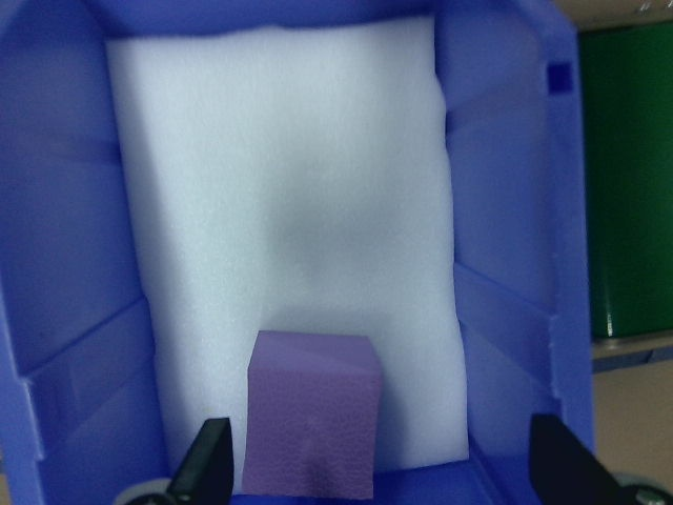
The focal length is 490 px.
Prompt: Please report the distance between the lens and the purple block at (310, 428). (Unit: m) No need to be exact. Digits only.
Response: 0.22

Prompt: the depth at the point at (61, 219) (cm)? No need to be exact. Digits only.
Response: 20

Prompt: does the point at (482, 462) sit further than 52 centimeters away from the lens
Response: no

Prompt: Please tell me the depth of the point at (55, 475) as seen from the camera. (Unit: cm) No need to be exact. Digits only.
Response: 17

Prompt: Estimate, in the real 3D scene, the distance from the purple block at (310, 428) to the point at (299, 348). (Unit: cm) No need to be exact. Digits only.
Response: 4

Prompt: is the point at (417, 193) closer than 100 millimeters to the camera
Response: no

